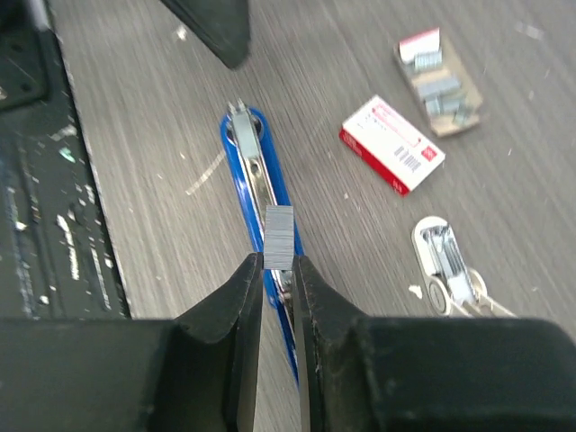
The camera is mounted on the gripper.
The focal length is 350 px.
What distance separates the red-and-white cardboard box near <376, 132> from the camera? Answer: 25.4 centimeters
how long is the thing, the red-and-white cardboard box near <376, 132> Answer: 6.8 centimeters
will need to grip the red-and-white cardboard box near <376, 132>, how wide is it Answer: 4.2 centimeters
